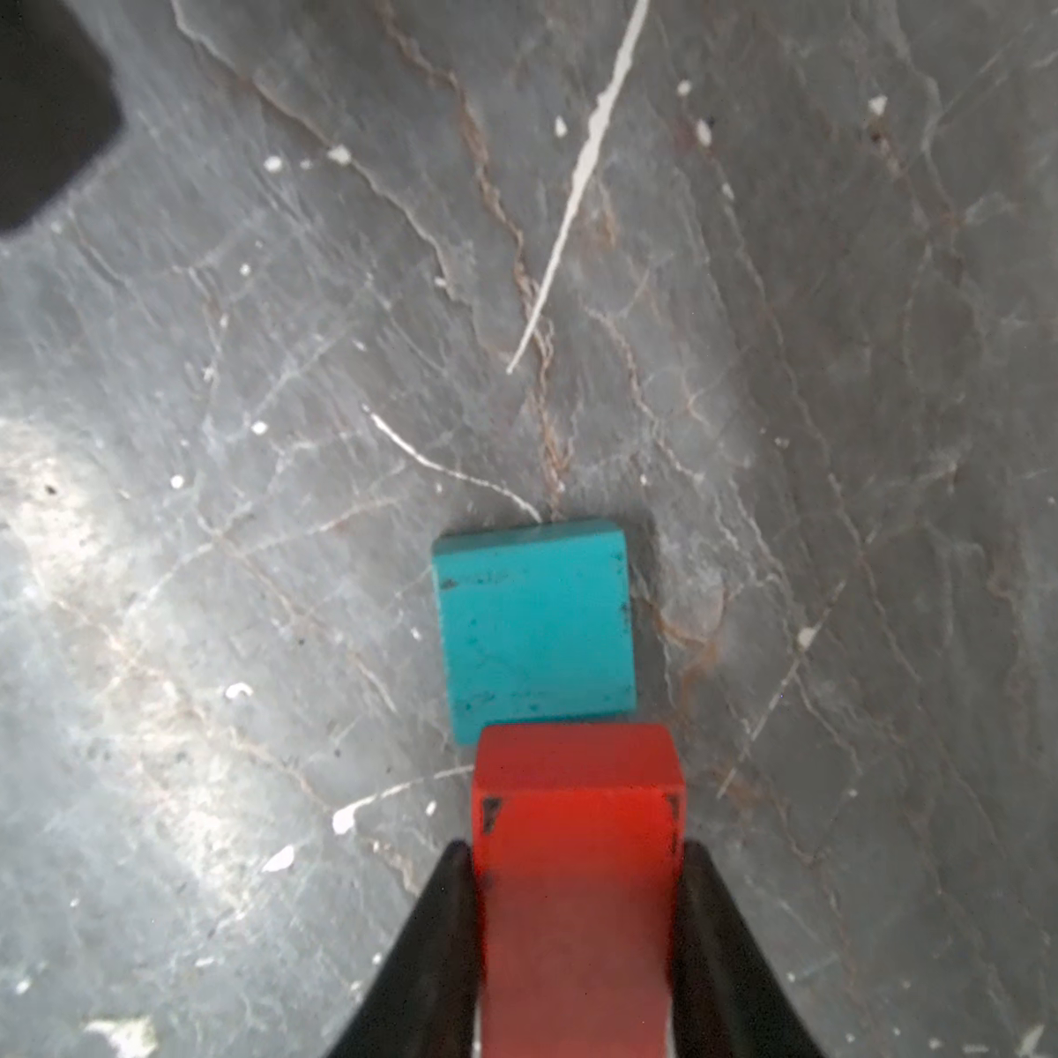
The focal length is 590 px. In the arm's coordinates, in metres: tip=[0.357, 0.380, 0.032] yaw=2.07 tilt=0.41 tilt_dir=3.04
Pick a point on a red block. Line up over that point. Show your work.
Red block: at (577, 815)
Where the gripper would land: (588, 868)
Offset right in the image ≈ -0.004 m
Offset up in the image ≈ 0.015 m
Image right, in the arm's axes = (cos(yaw), sin(yaw)) = (cos(2.07), sin(2.07)) = (-0.479, 0.878)
Image up, in the arm's axes = (-sin(yaw), cos(yaw)) = (-0.878, -0.479)
Move = offset right × image right + offset up × image up = -0.004 × (-0.479, 0.878) + 0.015 × (-0.878, -0.479) = (-0.011, -0.011) m
Goal = tip + move = (0.357, 0.380) + (-0.011, -0.011) = (0.346, 0.369) m
Length of the move = √((-0.011)² + (-0.011)²) = 0.016 m
Lined up to begin with (within 0.02 m)? 0.016 < 0.02, so yes
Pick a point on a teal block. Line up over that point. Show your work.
Teal block: at (535, 630)
Where the gripper would land: (588, 868)
Offset right in the image ≈ -0.008 m
Offset up in the image ≈ 0.035 m
Image right, in the arm's axes = (cos(yaw), sin(yaw)) = (cos(2.07), sin(2.07)) = (-0.479, 0.878)
Image up, in the arm's axes = (-sin(yaw), cos(yaw)) = (-0.878, -0.479)
Move = offset right × image right + offset up × image up = -0.008 × (-0.479, 0.878) + 0.035 × (-0.878, -0.479) = (-0.027, -0.024) m
Goal = tip + move = (0.357, 0.380) + (-0.027, -0.024) = (0.330, 0.356) m
Length of the move = √((-0.027)² + (-0.024)²) = 0.036 m
Lined up to begin with (within 0.02 m)? 0.036 ≥ 0.02, so no
